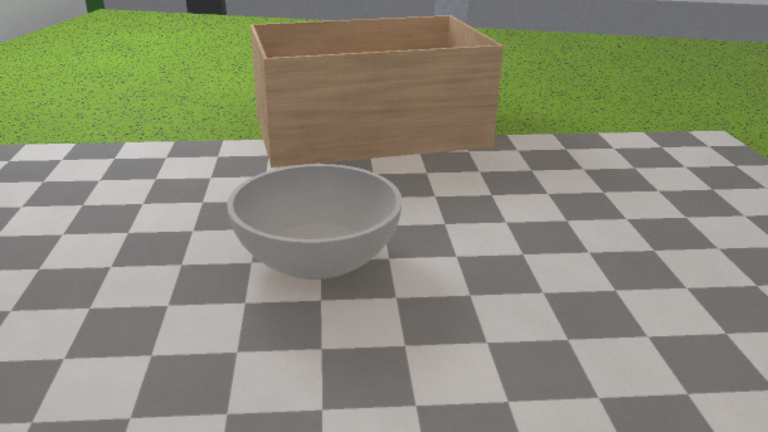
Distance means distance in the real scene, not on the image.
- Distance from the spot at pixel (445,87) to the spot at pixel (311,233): 16.2 cm
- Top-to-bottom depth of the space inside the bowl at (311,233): 2.8 cm
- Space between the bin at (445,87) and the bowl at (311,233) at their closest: 8.3 cm
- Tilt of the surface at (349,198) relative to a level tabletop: 61°
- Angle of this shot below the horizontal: 28°
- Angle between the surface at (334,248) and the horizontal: 83°
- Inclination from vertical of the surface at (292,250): 7°
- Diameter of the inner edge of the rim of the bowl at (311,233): 8.0 cm
